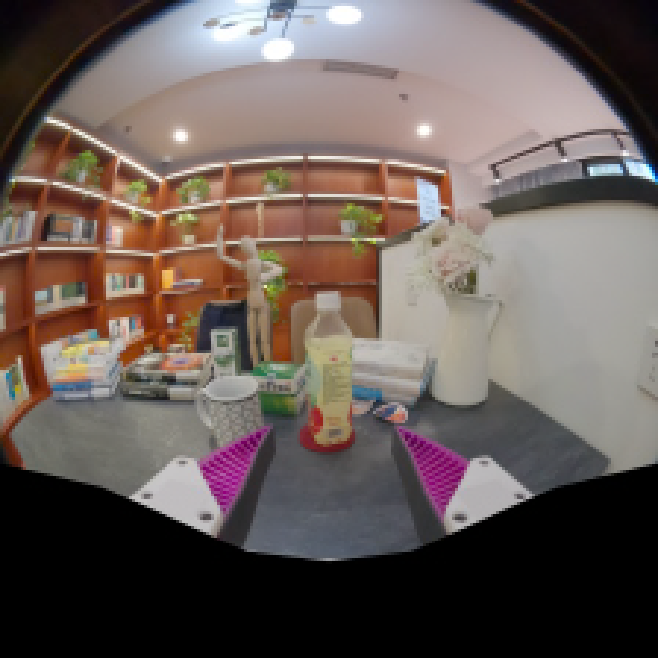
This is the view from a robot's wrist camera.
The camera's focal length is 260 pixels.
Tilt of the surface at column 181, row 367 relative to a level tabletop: 2°
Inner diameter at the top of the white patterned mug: 7.0 cm
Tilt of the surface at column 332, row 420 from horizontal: 89°
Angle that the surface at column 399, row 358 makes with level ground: 3°
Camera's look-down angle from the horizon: 12°
